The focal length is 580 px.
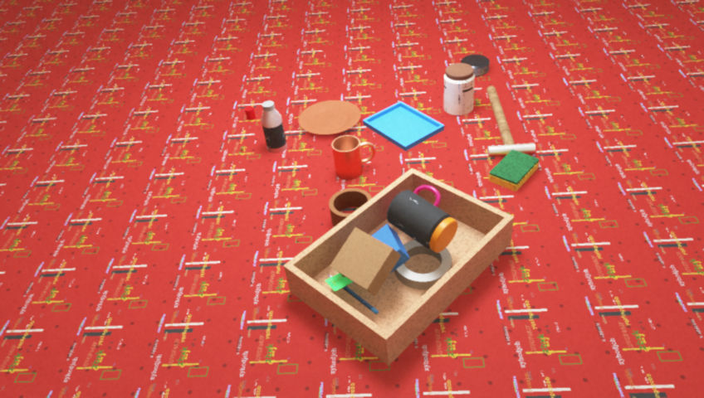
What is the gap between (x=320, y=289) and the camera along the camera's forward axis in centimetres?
103.6

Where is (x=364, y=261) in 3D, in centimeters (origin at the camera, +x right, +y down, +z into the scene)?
(2.2, 11.6, 106.7)

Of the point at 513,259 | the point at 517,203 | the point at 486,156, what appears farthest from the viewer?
the point at 486,156

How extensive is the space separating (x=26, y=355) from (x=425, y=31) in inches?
59.95

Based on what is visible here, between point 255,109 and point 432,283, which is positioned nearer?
point 432,283

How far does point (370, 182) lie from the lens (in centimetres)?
137.8

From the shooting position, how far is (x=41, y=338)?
43.58 inches

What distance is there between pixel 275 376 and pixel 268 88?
102.3 cm

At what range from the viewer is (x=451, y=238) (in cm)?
112.0

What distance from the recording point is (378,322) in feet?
3.468

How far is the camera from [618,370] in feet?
3.094

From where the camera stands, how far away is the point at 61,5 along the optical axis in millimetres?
2520

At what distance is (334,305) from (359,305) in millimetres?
87

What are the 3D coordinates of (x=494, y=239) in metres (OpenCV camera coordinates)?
(0.274, 0.077, 1.106)

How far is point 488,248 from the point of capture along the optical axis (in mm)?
1103

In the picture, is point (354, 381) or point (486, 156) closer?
point (354, 381)

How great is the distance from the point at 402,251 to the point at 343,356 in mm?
226

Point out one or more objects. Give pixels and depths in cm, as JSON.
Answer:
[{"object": "plate", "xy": [330, 117], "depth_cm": 160.8}, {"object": "hammer", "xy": [505, 130], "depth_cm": 144.4}, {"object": "pen", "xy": [360, 299], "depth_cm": 109.2}]
